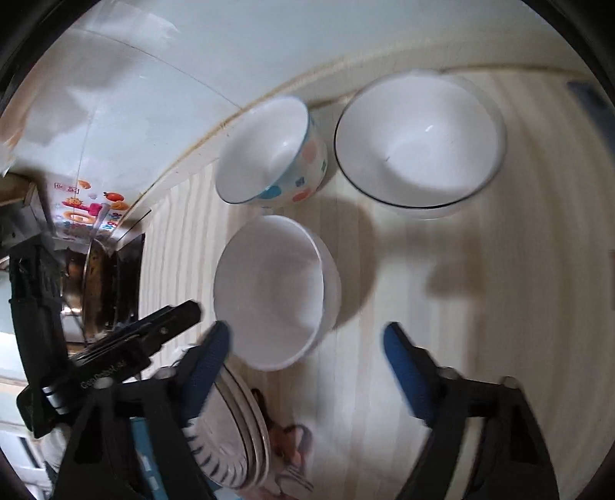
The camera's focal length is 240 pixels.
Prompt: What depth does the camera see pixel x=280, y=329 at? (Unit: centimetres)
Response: 20.6 centimeters.

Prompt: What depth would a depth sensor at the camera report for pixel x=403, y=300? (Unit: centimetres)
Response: 16.2 centimeters.

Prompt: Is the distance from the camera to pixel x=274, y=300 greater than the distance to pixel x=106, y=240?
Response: No.

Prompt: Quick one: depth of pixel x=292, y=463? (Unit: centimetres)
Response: 18.5 centimeters.

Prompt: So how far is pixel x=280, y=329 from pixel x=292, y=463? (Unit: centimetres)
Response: 15.8 centimeters.

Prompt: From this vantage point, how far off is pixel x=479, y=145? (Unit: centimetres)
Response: 12.3 centimeters.

